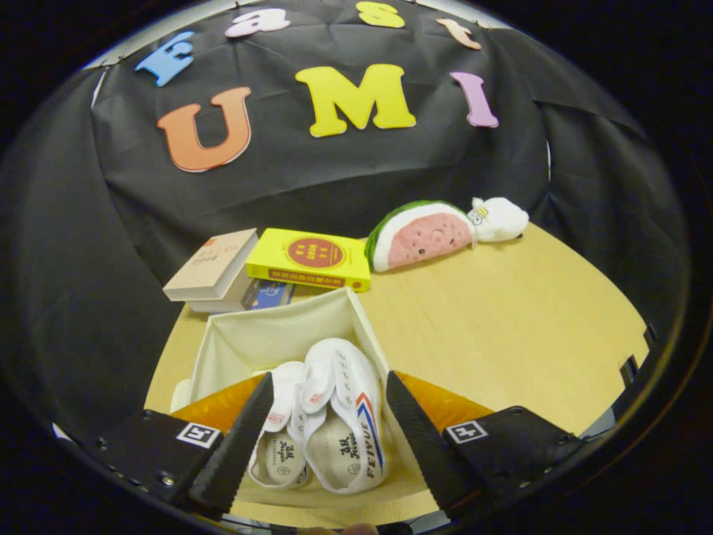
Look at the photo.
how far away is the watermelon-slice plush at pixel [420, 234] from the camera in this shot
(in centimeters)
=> Depth: 52.5 centimeters.
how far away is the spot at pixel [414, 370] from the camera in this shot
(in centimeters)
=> Depth: 32.0 centimeters.
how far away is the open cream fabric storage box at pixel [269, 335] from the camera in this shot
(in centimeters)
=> Depth: 29.1 centimeters.
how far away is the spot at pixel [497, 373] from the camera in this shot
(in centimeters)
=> Depth: 27.7 centimeters.
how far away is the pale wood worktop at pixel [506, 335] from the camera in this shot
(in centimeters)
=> Depth: 34.2 centimeters.
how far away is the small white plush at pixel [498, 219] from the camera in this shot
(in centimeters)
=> Depth: 56.4 centimeters.
